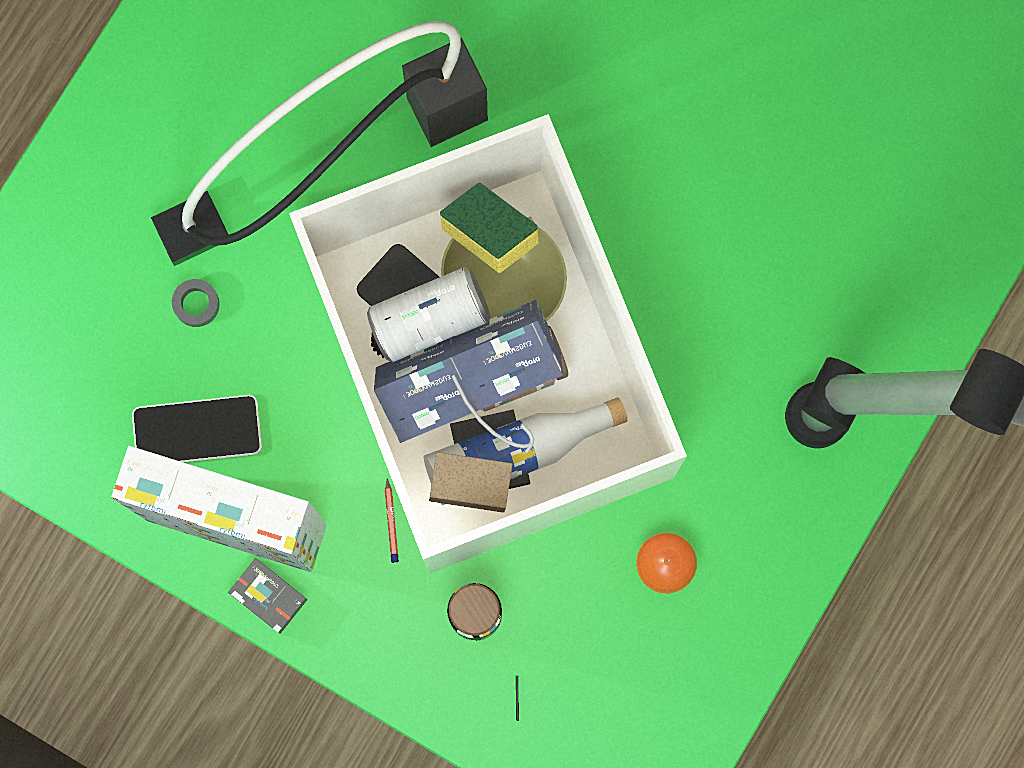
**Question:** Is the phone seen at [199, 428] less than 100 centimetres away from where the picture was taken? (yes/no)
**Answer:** No.

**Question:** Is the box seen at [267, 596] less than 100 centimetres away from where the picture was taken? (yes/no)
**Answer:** No.

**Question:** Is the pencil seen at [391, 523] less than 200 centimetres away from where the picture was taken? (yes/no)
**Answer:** No.

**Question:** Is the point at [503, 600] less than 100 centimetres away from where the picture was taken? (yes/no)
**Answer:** No.

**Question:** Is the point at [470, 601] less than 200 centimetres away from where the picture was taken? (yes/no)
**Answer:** No.

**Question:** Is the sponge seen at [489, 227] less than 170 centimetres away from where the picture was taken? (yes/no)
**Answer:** No.

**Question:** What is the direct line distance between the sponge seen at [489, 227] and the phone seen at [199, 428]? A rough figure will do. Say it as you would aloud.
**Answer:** Forty-two centimetres.

